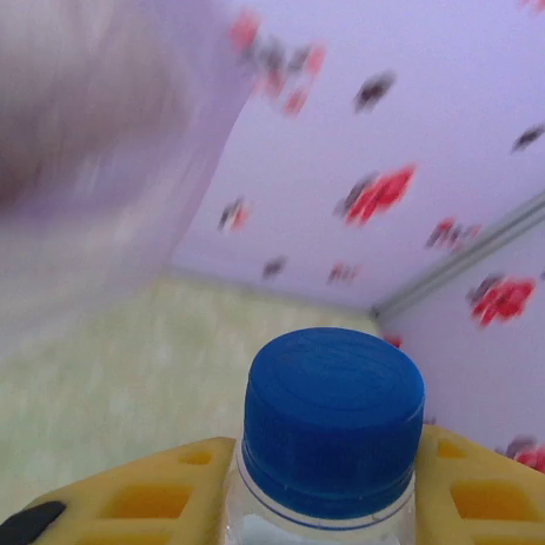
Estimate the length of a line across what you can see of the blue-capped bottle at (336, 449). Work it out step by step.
Physical span ≈ 2.9 cm
Opposite edges: (237, 444), (414, 454)
Span in pixels = √((414 − 237)² + (454 − 444)²) = 177 px
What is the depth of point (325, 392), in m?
0.07
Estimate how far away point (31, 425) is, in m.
0.40
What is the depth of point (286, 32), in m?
0.42
